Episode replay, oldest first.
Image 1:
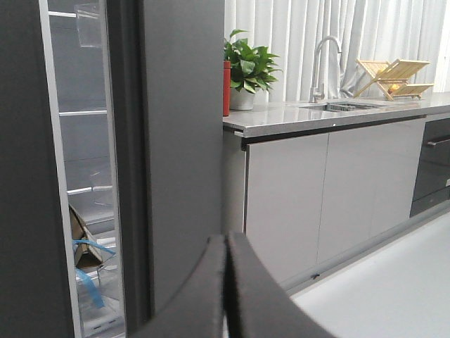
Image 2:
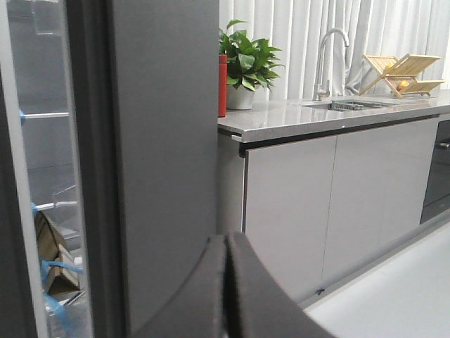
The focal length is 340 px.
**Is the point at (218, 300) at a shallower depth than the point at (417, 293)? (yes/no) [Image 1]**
yes

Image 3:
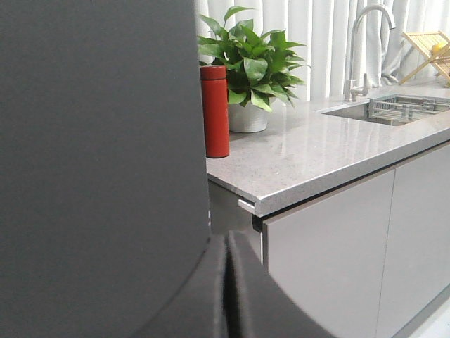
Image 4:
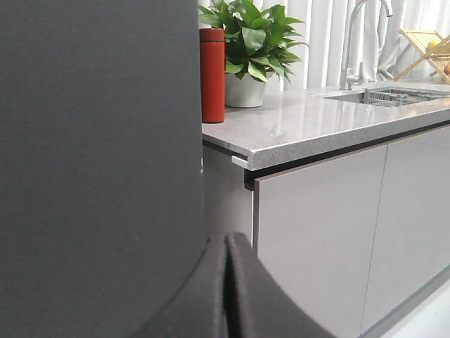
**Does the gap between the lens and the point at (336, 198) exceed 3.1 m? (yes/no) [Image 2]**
no

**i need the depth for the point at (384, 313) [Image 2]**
around 1.73 m

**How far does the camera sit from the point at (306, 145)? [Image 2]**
around 1.30 m

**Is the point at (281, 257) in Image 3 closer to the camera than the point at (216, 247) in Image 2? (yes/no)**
no

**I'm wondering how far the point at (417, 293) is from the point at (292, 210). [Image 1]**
around 1.00 m

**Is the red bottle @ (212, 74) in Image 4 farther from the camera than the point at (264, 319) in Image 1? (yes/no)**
yes

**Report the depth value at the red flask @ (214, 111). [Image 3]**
around 0.88 m

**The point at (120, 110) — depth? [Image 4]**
around 0.43 m

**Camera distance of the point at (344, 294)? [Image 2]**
around 1.82 m

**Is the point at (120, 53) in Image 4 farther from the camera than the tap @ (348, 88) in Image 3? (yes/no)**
no

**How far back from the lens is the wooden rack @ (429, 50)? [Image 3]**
around 1.94 m

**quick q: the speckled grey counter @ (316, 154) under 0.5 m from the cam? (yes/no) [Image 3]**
no

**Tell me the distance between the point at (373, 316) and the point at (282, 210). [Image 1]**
around 0.80 m

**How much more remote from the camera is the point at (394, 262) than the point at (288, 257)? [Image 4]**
around 0.37 m

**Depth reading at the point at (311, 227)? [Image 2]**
around 1.40 m

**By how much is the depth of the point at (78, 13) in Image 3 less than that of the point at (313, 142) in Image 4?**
0.45 m

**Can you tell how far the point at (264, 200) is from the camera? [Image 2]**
around 1.19 m

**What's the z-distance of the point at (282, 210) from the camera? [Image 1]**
around 1.30 m

